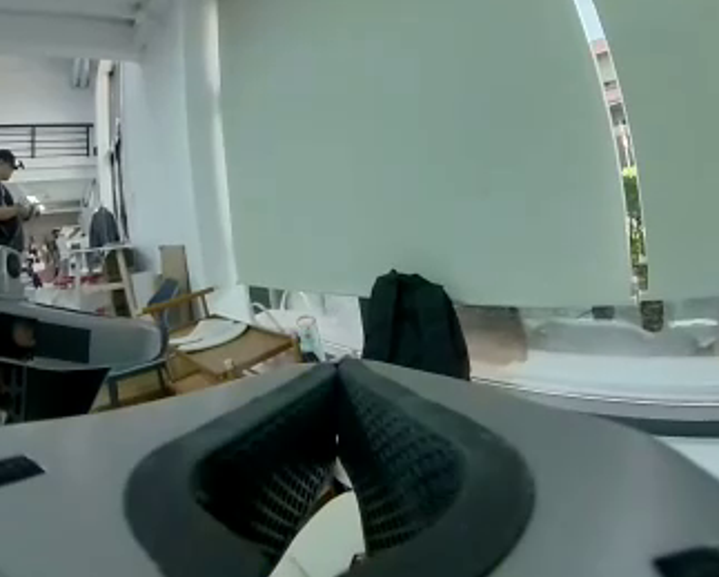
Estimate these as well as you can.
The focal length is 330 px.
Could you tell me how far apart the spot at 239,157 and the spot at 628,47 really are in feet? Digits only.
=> 5.5
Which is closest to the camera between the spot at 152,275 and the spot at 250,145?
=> spot at 250,145
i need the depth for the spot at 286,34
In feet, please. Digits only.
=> 3.8
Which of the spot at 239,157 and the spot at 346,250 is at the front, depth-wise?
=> spot at 346,250
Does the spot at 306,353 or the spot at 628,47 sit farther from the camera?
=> spot at 306,353
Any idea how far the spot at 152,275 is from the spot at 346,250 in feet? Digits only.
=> 7.0
